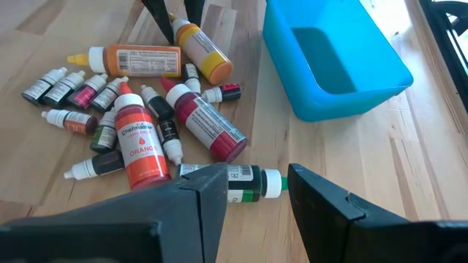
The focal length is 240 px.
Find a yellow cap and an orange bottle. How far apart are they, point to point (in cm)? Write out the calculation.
Yellow cap: pixel (78, 59), depth ≈ 25.9 cm
Orange bottle: pixel (130, 61), depth ≈ 25.7 cm
Difference across the image ≈ 5.9 cm
Depth difference = 25.9 − 25.7 = 0.2 cm
Straight-line distance = √(difference across the image² + depth difference²) = √(5.9² + 0.2²) = 5.9 cm
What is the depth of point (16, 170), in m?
0.216
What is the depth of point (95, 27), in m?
0.308
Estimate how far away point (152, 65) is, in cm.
26.3
